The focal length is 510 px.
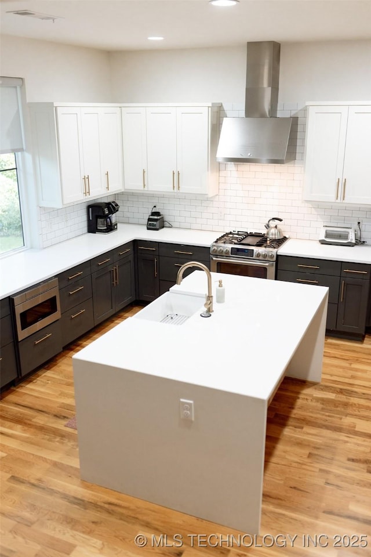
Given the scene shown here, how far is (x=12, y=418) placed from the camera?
4.10m

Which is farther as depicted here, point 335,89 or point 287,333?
point 335,89

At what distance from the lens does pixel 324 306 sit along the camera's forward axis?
443 centimetres

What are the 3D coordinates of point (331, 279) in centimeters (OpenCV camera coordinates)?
(151, 1, 527)

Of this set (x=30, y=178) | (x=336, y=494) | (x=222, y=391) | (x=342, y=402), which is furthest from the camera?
(x=30, y=178)

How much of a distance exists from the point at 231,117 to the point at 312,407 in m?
3.21

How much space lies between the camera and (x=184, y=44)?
17.8 ft

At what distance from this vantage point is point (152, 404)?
2.96 m

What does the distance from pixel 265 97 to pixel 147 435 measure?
12.4 feet

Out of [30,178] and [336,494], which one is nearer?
[336,494]

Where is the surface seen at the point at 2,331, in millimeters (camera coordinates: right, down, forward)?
(-1506, 432, 4207)

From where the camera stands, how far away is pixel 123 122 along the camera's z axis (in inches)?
237

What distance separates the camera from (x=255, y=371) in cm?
292

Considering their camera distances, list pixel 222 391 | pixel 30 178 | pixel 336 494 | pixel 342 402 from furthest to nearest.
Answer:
pixel 30 178 > pixel 342 402 > pixel 336 494 > pixel 222 391

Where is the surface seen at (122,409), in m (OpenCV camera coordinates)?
(-0.38, 0.79, 3.07)

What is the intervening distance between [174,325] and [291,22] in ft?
8.44

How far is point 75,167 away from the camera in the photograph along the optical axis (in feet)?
17.5

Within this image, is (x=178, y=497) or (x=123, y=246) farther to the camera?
(x=123, y=246)

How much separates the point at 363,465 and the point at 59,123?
13.2ft

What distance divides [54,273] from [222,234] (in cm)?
225

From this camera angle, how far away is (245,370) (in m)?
2.93

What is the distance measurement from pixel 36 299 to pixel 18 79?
7.01ft

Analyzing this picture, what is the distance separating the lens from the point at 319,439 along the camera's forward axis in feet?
12.5
